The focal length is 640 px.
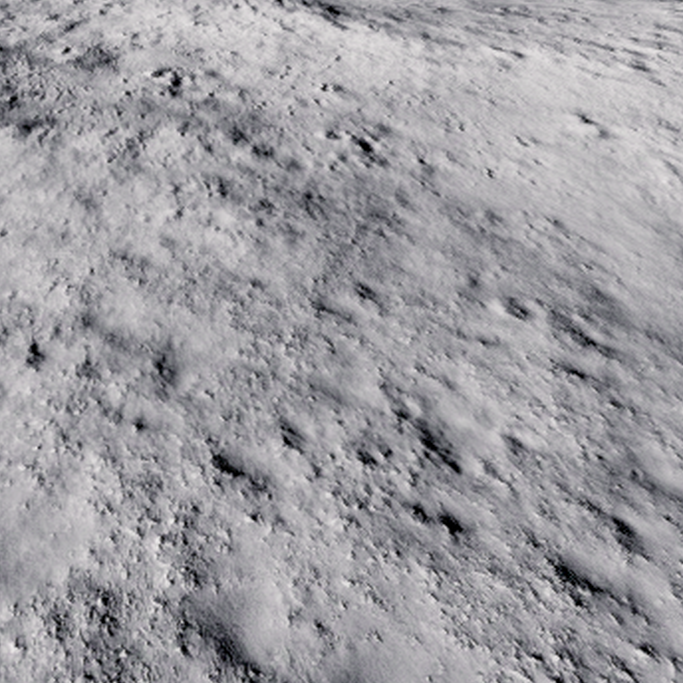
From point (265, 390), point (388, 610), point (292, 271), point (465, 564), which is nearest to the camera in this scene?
point (388, 610)

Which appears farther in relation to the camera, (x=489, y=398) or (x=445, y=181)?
(x=445, y=181)

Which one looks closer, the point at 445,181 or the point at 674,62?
the point at 445,181

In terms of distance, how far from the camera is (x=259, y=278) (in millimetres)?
11726

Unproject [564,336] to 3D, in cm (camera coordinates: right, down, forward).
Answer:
(373, -9, 1144)

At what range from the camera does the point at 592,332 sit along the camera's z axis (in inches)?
460

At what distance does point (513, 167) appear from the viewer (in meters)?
17.8

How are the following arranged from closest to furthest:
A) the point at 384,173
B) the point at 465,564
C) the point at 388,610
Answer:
the point at 388,610 → the point at 465,564 → the point at 384,173

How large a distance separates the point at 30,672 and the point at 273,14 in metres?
32.5

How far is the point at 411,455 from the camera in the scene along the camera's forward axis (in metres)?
8.53

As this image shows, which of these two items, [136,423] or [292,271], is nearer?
[136,423]

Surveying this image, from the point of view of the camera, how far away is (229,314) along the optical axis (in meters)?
10.7

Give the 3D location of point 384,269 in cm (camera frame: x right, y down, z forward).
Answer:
(77, -142, 1263)

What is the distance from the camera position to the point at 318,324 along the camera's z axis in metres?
10.8

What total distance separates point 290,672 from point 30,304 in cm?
749

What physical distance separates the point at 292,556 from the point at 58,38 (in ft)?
82.2

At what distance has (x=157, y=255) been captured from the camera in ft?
39.4

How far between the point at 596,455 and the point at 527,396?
4.28 feet

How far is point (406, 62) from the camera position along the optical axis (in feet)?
83.9

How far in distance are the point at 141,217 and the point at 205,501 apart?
784 centimetres

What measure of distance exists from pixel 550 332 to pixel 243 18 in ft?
84.4

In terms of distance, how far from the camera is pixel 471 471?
846cm

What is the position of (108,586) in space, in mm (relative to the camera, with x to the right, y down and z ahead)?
(-2399, 2506, 6247)
